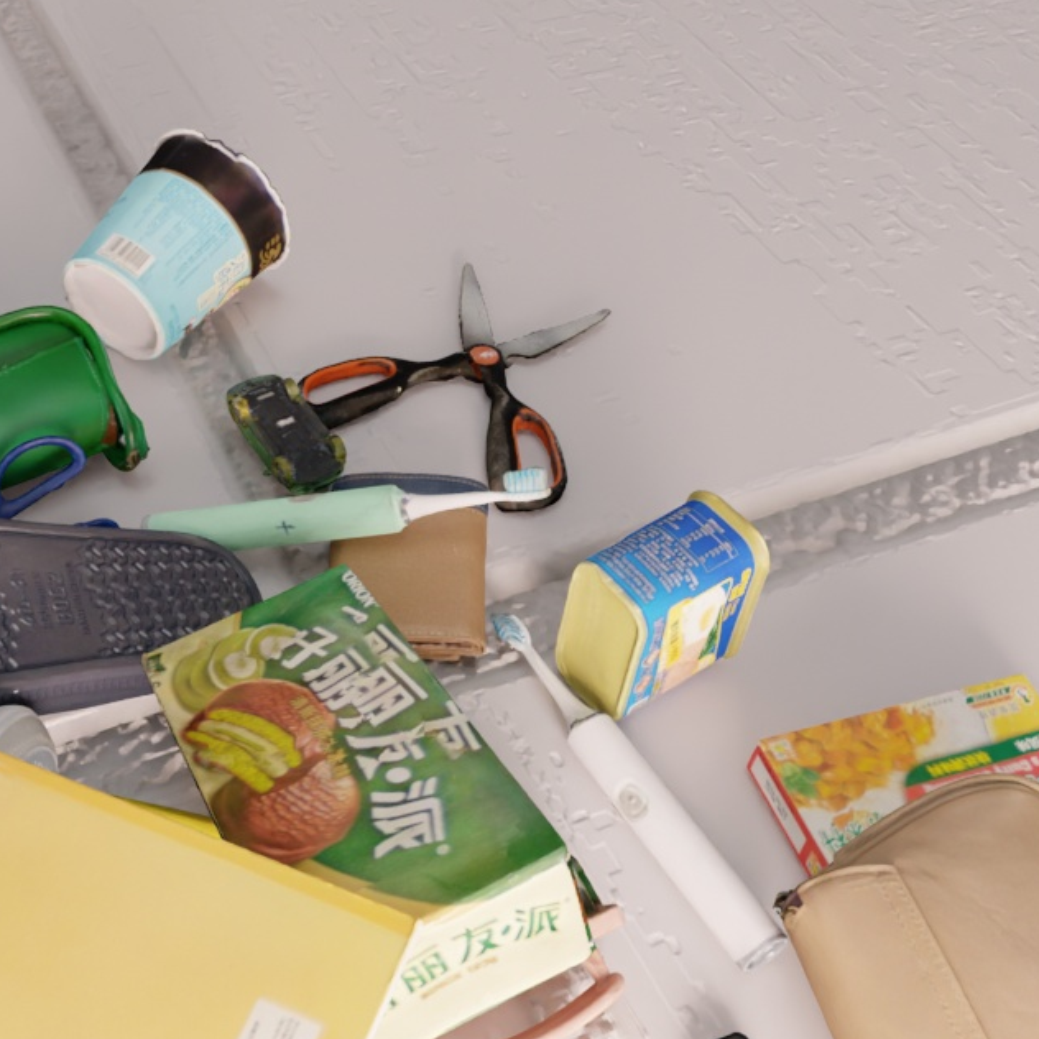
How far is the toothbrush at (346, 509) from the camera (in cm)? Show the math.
Edges: (149, 530), (550, 483)
Real span across the line of sight ≈ 21.7 cm
Span in the image = √((550 − 149)² + (530 − 483)²) = 404 px
Focal length ≈ 1510 px
Distance from the camera = focal length × real span ÷ span in the image = 1510 × 21.7 ÷ 404 = 81.1 cm
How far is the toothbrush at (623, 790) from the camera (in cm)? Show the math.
Edges: (494, 615), (769, 958)
Real span across the line of sight ≈ 21.6 cm
Span in the image = √((769 − 494)² + (958 − 615)²) = 440 px
Distance from the camera = focal length × real span ÷ span in the image = 1510 × 21.6 ÷ 440 = 74.1 cm
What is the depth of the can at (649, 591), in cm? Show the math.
Edges: (558, 670), (766, 543)
Real span across the line of sight ≈ 12.4 cm
Span in the image = √((766 − 558)² + (670 − 543)²) = 244 px
Distance from the camera = focal length × real span ÷ span in the image = 1510 × 12.4 ÷ 244 = 76.7 cm
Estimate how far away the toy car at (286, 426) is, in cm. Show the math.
Edges: (243, 381), (329, 487)
Real span across the line of sight ≈ 8.0 cm
Span in the image = √((329 − 243)² + (487 − 381)²) = 136 px
Distance from the camera = focal length × real span ÷ span in the image = 1510 × 8.0 ÷ 136 = 88.8 cm
